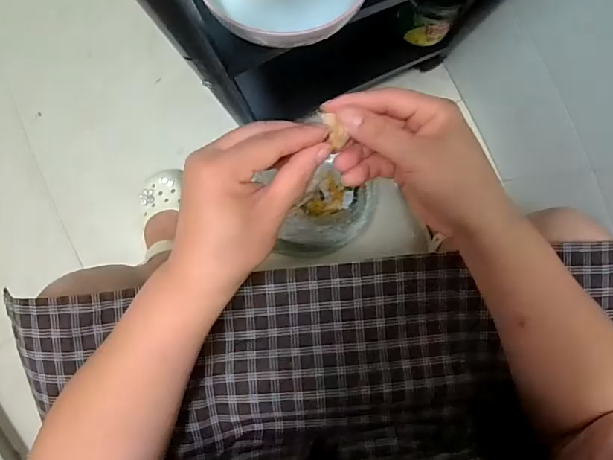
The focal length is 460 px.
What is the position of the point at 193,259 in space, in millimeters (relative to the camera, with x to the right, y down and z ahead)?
(-69, 18, 275)

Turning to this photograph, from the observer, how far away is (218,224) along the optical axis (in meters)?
0.269

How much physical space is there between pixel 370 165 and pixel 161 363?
196 mm

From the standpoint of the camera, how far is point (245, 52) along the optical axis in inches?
13.14

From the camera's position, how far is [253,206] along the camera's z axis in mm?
277

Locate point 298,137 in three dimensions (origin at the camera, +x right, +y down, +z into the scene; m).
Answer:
(-0.005, -0.058, 0.284)

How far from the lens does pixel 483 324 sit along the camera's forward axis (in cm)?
37.9

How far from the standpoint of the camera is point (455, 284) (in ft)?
1.244

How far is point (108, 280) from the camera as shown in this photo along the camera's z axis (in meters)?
0.412

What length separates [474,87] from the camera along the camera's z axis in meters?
0.727

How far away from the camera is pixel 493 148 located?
2.603 feet

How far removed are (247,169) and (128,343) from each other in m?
0.139

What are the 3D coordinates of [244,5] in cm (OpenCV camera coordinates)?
(-4.8, -18.1, 33.4)

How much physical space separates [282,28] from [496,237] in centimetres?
22.0

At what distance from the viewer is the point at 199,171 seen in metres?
0.264
